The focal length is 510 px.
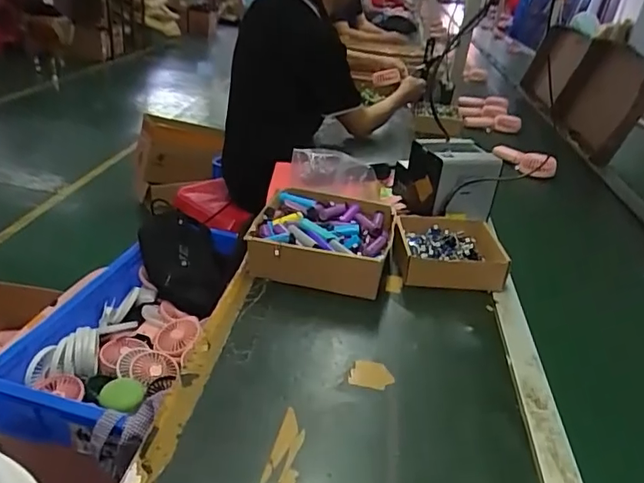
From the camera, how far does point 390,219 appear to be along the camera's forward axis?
889mm

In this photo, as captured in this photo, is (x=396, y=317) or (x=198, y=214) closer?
(x=396, y=317)

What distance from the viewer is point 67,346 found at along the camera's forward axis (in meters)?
0.908

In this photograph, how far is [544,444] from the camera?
545 mm

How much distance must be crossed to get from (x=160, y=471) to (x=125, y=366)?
1.565ft

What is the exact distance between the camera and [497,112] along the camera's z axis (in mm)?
1694

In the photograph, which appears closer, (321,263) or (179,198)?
(321,263)

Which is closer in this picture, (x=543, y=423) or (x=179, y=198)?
(x=543, y=423)

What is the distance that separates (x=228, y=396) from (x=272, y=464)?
0.108m

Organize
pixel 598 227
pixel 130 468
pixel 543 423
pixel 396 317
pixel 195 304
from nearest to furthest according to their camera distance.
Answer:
pixel 130 468, pixel 543 423, pixel 396 317, pixel 195 304, pixel 598 227

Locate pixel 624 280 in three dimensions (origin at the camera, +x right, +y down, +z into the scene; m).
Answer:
(0.676, 0.087, 1.137)

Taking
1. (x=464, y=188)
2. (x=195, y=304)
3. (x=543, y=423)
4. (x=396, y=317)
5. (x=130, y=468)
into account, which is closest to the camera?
(x=130, y=468)

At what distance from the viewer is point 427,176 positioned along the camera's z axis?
0.960 m

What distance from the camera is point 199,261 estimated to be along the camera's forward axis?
1.121 metres

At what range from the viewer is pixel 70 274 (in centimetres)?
192.0

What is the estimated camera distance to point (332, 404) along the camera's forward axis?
22.86 inches

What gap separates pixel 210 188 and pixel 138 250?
15.68 inches

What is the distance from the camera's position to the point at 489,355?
0.670 metres

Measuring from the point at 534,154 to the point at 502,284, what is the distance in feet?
2.157

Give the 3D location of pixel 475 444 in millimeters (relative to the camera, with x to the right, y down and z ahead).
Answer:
(162, 214, 535)

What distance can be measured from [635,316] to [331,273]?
2.485 feet

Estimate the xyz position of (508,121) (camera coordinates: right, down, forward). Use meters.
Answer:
(0.585, -0.378, 1.599)

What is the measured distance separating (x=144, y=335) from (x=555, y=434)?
75.4 cm
